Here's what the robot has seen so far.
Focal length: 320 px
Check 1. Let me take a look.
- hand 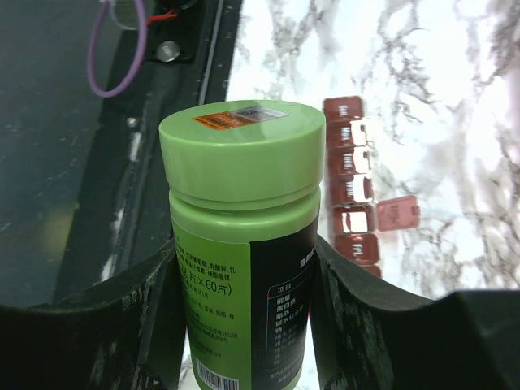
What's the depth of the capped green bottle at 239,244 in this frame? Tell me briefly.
About 8.6cm from the camera.
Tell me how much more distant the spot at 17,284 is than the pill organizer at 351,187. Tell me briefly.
5.4cm, approximately.
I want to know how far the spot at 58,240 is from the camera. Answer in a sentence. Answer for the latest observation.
It's 36.4cm away.
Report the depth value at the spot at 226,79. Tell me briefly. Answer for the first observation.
Depth: 38.9cm.
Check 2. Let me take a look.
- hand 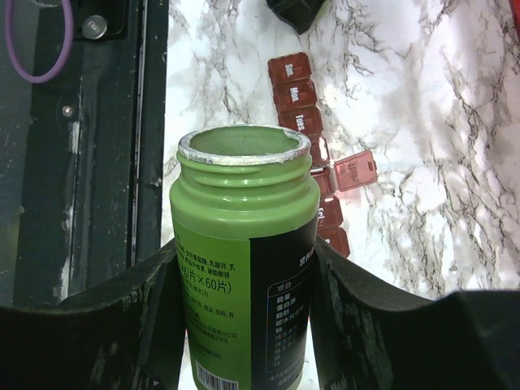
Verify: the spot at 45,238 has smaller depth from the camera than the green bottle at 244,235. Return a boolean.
false
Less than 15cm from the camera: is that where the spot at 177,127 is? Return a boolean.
false
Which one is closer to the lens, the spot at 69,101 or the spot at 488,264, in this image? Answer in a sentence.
Pretty sure it's the spot at 488,264.
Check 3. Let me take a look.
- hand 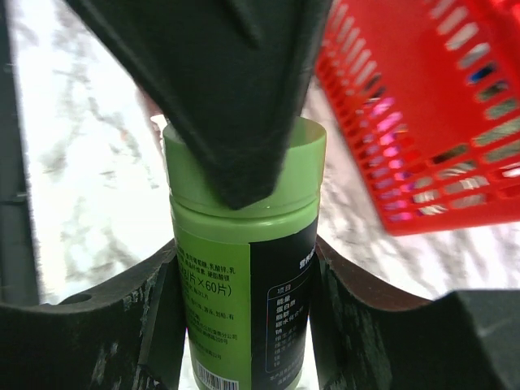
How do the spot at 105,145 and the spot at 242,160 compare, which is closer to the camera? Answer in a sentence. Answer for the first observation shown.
It looks like the spot at 242,160 is nearer.
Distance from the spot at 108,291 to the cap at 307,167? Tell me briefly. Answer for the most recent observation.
Straight line: 6.1cm.
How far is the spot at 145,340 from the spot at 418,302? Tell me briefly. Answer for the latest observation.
approx 6.7cm
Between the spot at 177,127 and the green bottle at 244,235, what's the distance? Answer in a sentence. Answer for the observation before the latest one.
It comes to 27.7cm.
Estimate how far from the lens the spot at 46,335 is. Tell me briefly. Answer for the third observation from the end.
4.7cm or so.
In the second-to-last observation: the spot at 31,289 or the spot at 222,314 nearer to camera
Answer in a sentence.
That would be the spot at 222,314.
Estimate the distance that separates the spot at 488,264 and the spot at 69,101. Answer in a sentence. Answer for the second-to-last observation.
I'd say 45.5cm.
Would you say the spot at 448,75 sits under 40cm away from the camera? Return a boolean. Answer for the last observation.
true
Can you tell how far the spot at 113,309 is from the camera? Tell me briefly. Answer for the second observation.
6.6cm.
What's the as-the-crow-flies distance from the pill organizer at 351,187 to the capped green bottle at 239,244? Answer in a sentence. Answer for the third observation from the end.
The distance is about 23.7cm.
